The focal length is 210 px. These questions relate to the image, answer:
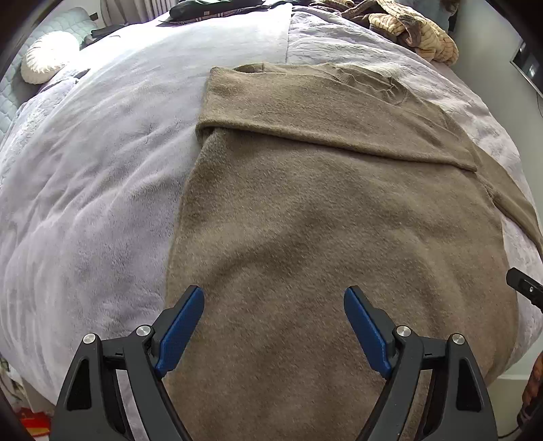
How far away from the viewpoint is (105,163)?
0.557ft

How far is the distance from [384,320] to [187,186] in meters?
0.16

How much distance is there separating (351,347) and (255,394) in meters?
0.07

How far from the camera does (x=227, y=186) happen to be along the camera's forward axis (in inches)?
6.51

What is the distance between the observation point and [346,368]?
11.6cm

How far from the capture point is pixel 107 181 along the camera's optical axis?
16.2 cm

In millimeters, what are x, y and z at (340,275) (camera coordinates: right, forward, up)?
(49, 145, -32)

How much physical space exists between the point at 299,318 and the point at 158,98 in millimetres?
307

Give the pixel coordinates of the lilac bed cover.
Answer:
(85, 176)

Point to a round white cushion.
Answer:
(47,57)

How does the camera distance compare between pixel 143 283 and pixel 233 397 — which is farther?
pixel 143 283

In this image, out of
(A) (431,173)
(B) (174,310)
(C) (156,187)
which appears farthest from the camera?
(A) (431,173)

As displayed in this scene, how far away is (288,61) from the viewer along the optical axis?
27.2 cm

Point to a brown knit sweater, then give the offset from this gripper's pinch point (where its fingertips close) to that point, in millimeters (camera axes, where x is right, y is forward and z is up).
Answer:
(322, 210), offset (39, 31, 51)

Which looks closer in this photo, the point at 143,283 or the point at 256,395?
the point at 256,395

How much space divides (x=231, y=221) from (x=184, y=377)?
0.12 m

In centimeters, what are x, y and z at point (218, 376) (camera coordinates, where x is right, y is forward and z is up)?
(-3.6, 11.0, -9.5)

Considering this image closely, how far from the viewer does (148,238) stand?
149 millimetres

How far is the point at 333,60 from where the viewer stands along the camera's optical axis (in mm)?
277

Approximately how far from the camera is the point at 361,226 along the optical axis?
0.526ft
